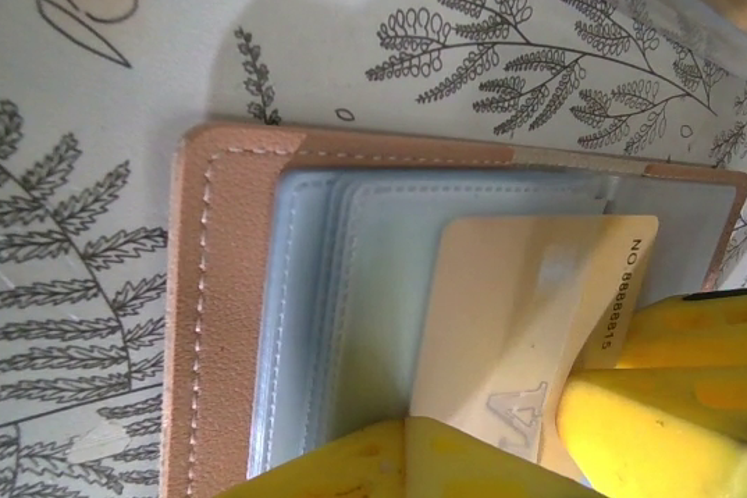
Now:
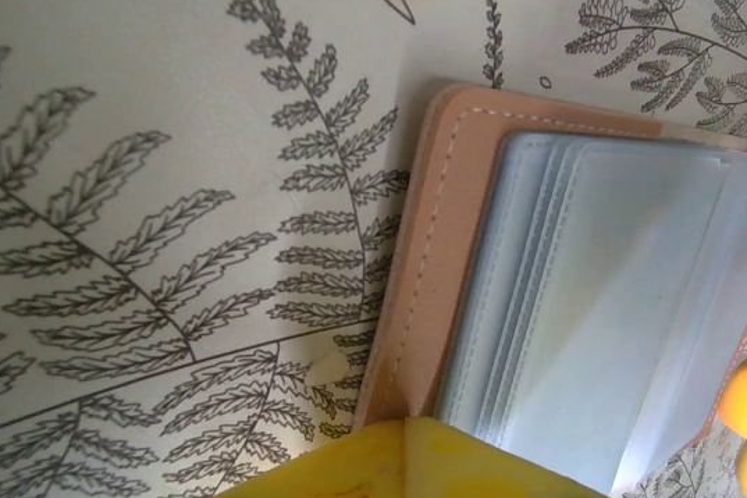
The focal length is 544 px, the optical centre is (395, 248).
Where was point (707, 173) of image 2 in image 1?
[574, 199]
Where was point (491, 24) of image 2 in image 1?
[248, 58]
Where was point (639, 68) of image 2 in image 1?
[481, 88]
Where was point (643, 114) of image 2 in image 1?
[495, 138]
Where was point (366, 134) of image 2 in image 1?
[89, 193]
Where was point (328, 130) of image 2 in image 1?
[30, 193]
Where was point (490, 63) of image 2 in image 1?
[256, 100]
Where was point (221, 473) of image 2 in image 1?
out of view
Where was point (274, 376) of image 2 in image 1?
[20, 459]
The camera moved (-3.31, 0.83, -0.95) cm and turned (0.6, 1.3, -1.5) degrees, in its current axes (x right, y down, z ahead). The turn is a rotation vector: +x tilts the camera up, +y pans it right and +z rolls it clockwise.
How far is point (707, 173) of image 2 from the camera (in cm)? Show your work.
In image 1: (574, 199)
Lens distortion: small
Without the rotation = (574, 199) rotated by (-0.6, -1.3, 1.5) degrees = (561, 210)
Disparity in x = 561 - 707 = -146 px
Pixels from centre = 561 - 395 = 166 px
Depth = (focal length * move right - pixels from centre * move ahead) / disparity = (544 * (-3.31) - 166 * (-0.95)) / (-146) = (-1800.64 - (-157.7)) / (-146) = -1642.94 / (-146) = 11.3 cm
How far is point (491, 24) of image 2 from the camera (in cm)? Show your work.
In image 1: (248, 58)
Lens distortion: small
Without the rotation = (248, 58) rotated by (-0.6, -1.3, 1.5) degrees = (240, 59)
Disparity in x = 240 - 491 = -251 px
Pixels from centre = 240 - 395 = -155 px
Depth = (focal length * move right - pixels from centre * move ahead) / disparity = (544 * (-3.31) - (-155) * (-0.95)) / (-251) = (-1800.64 - 147.25) / (-251) = -1947.89 / (-251) = 7.8 cm
